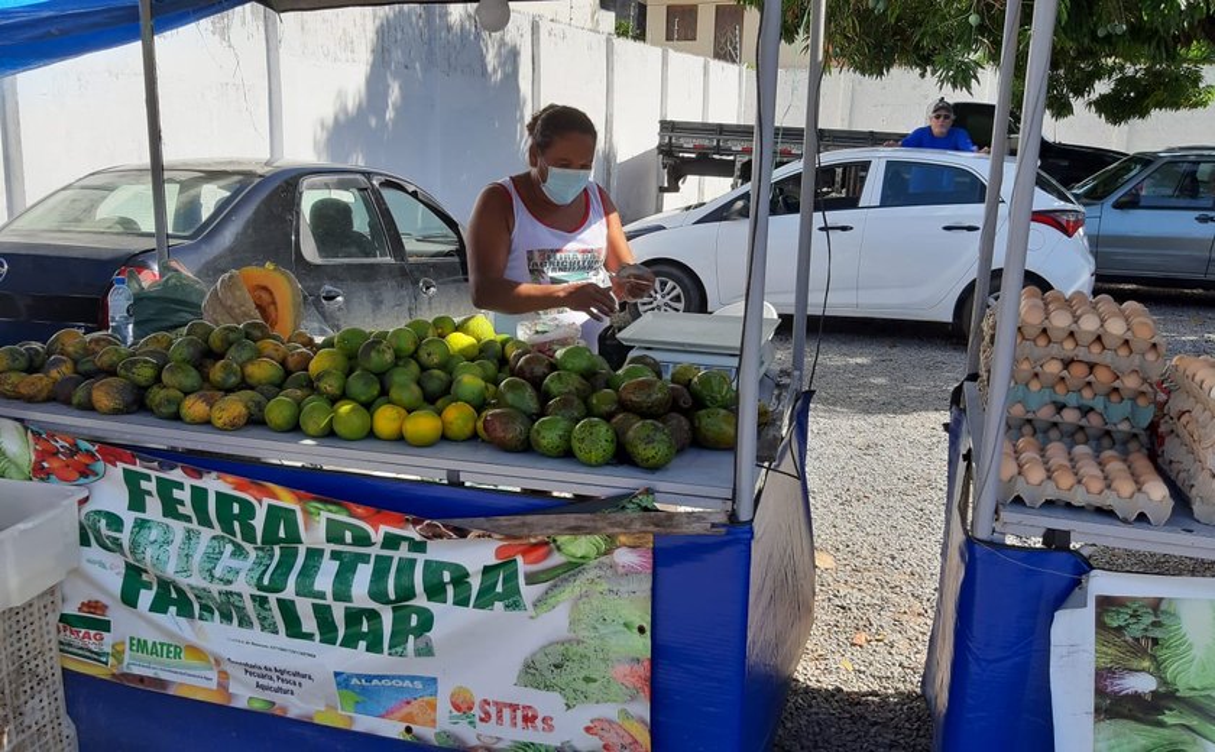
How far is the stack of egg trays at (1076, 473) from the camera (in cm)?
217.4
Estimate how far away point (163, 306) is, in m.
3.38
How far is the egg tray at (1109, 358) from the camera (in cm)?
255.3
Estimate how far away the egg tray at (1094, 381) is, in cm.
260.4
